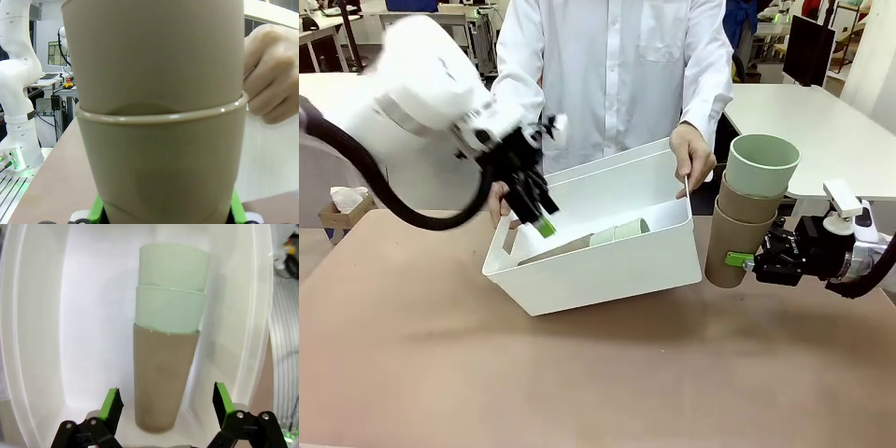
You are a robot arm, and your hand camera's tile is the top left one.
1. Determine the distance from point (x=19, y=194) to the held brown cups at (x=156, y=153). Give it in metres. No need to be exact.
approximately 0.72 m
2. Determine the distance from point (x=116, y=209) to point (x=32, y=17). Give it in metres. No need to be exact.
approximately 6.94 m
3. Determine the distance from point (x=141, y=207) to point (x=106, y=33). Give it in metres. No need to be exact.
approximately 0.06 m
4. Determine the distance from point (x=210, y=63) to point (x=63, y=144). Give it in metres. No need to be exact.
approximately 0.67 m
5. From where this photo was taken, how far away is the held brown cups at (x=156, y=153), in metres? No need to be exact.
approximately 0.07 m
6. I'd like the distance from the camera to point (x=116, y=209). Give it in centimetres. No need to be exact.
approximately 9 cm
